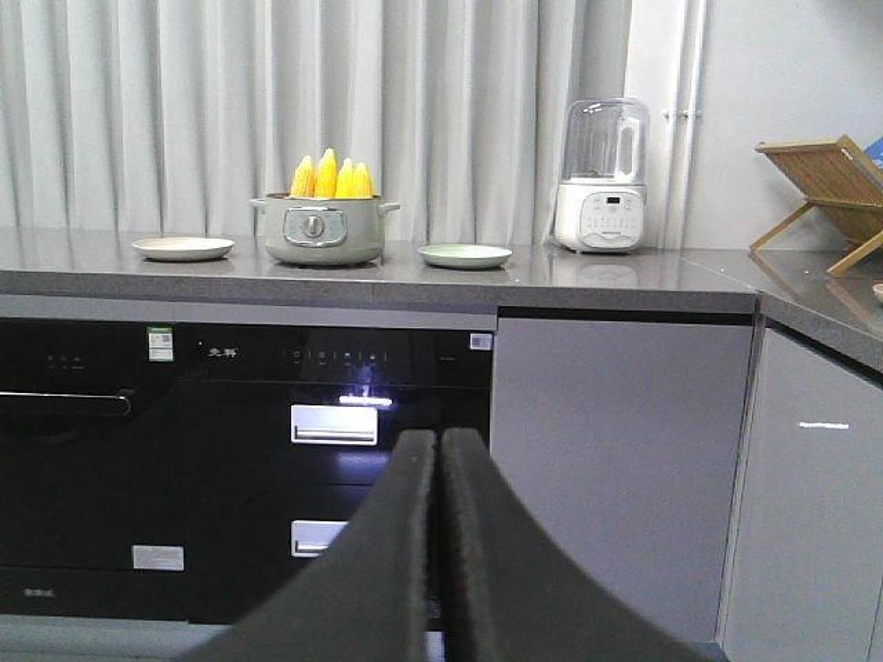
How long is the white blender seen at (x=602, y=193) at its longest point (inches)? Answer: about 14 inches
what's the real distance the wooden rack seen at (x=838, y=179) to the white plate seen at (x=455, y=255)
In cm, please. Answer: about 84 centimeters
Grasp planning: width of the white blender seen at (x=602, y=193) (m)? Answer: about 0.21 meters
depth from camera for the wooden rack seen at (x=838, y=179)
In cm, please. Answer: about 147 centimeters
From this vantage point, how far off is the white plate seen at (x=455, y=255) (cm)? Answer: about 136 centimeters
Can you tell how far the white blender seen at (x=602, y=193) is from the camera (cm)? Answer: about 160 centimeters
